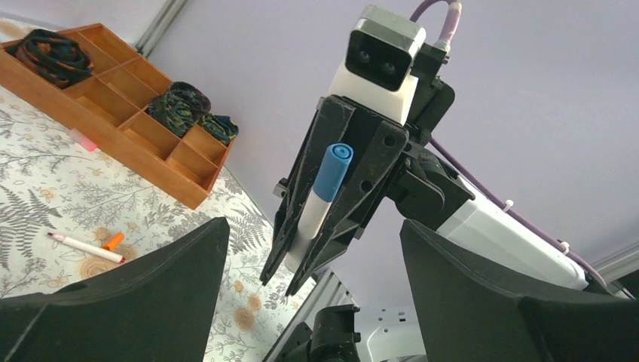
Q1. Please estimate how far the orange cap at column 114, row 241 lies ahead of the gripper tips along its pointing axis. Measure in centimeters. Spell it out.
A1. Thirteen centimetres.

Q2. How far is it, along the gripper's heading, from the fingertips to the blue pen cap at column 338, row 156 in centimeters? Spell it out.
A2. Two centimetres.

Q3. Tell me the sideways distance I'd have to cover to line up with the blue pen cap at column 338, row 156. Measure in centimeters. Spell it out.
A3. One centimetre right.

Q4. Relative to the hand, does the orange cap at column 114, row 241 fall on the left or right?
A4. Left.

